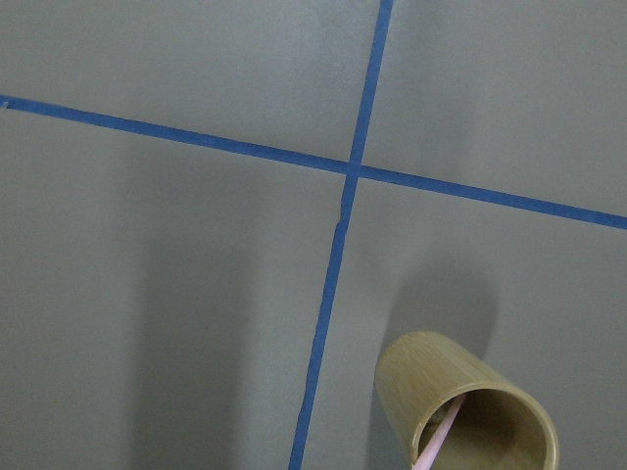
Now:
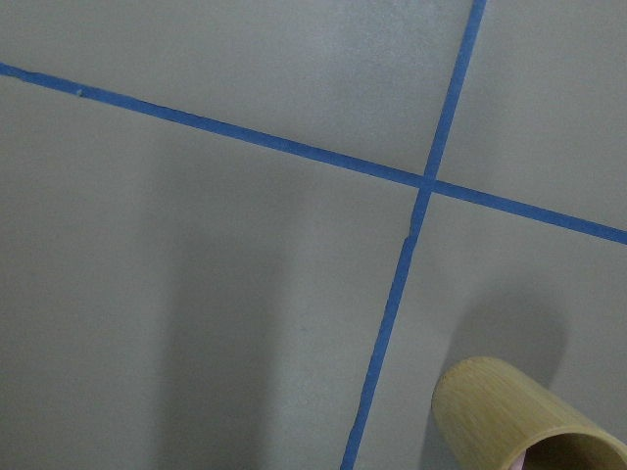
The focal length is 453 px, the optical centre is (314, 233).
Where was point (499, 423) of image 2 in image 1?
[419, 388]
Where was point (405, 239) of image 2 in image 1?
[336, 224]
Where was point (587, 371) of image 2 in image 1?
[519, 337]
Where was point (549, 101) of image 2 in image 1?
[462, 82]
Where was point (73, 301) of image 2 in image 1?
[16, 310]
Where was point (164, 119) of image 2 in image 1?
[92, 125]
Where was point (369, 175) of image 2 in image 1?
[297, 165]
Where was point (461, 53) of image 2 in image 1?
[376, 42]
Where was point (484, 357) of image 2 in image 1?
[420, 332]
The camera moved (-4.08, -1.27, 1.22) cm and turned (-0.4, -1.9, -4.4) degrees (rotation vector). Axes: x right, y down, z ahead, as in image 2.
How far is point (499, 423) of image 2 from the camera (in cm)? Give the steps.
In image 1: (419, 388)
Lens distortion: small
With the camera's turn undone = (419, 388) rotated by (0.4, 1.9, 4.4) degrees = (422, 394)
Shift in x = 422 - 499 = -77 px
Pixels from centre = 422 - 314 = 108 px
Depth = (focal length × move right - pixels from centre × move ahead) / shift = (453 × (-4.08) - 108 × 1.22) / (-77) = (-1848.24 - 131.76) / (-77) = -1980 / (-77) = 25.7 cm
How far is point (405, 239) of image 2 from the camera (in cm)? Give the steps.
In image 1: (336, 224)
Lens distortion: small
With the camera's turn undone = (336, 224) rotated by (0.4, 1.9, 4.4) degrees = (352, 223)
Shift in x = 352 - 405 = -53 px
Pixels from centre = 352 - 314 = 38 px
Depth = (focal length × move right - pixels from centre × move ahead) / shift = (453 × (-4.08) - 38 × 1.22) / (-53) = (-1848.24 - 46.36) / (-53) = -1894.6 / (-53) = 35.7 cm
